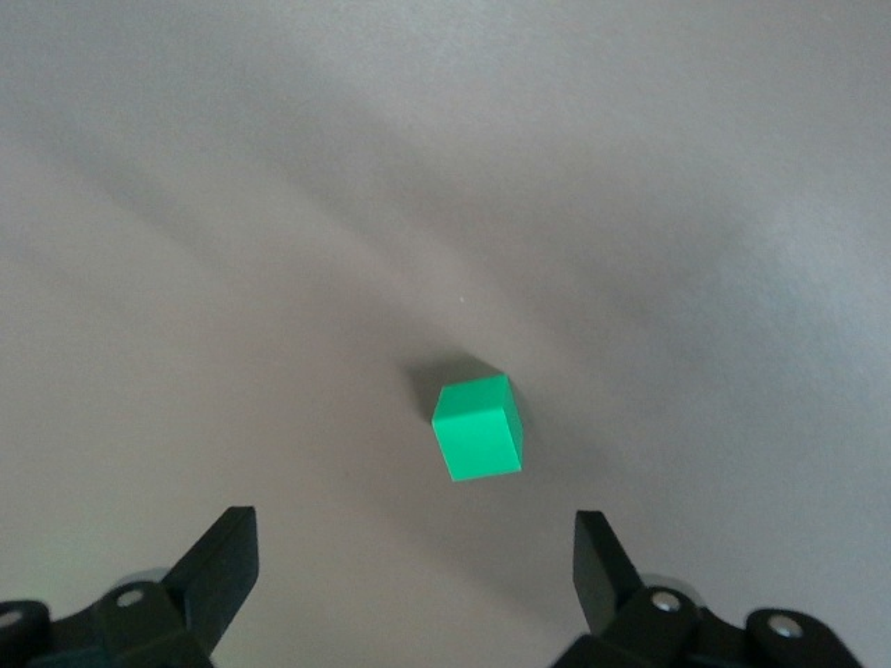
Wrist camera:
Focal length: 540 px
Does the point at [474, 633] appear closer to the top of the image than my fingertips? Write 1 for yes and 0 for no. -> 0
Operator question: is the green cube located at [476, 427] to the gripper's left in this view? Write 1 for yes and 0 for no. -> 0
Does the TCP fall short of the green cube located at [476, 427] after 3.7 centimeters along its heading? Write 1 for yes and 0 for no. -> 1
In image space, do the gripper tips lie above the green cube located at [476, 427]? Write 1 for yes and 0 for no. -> 0
